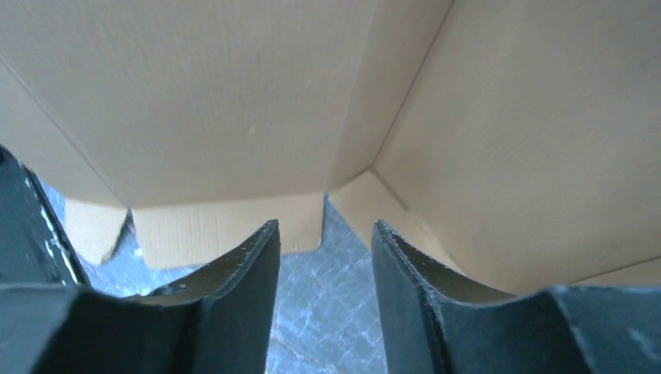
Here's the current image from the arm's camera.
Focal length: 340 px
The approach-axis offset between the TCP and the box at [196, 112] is 91 mm.
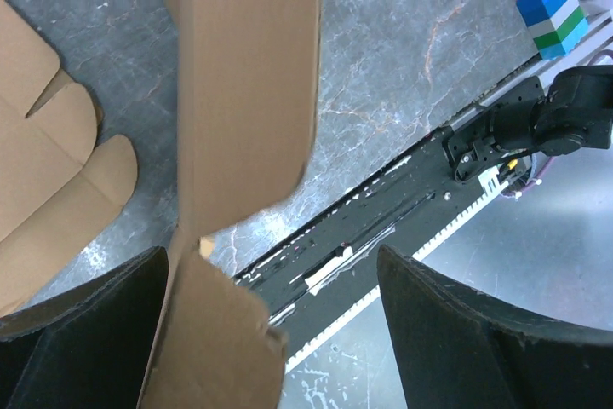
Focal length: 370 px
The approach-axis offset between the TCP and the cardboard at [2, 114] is 169 mm.
